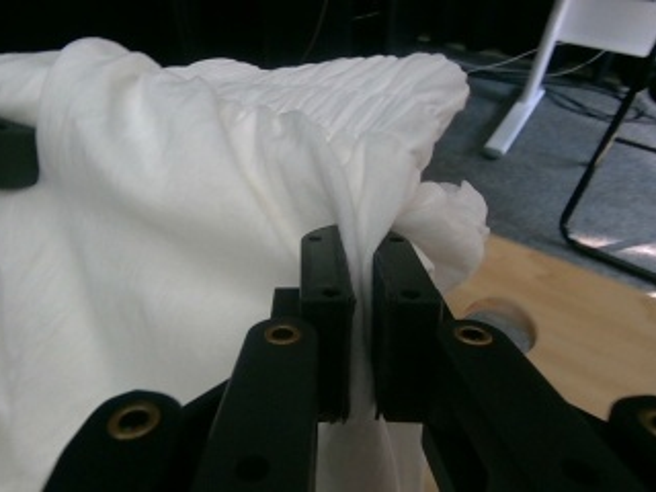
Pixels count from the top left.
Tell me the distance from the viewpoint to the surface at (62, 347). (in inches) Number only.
6
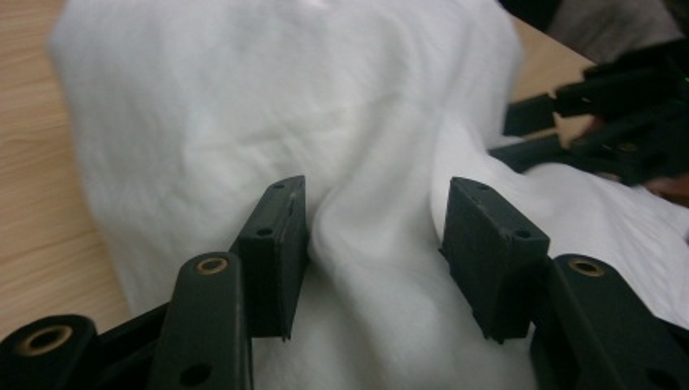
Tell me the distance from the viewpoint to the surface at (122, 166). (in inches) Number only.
5
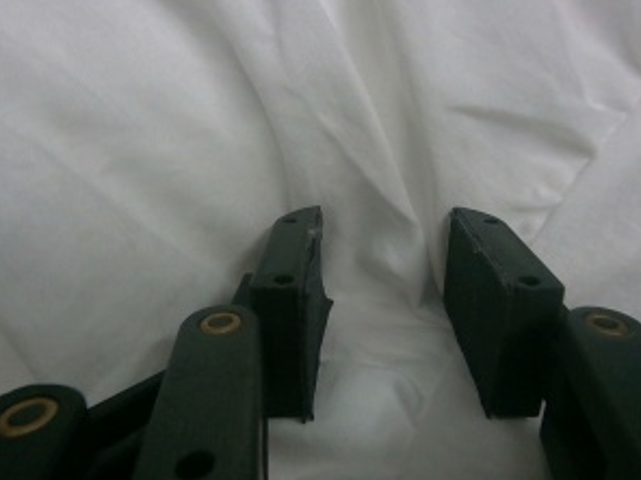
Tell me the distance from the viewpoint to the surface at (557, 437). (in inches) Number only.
3
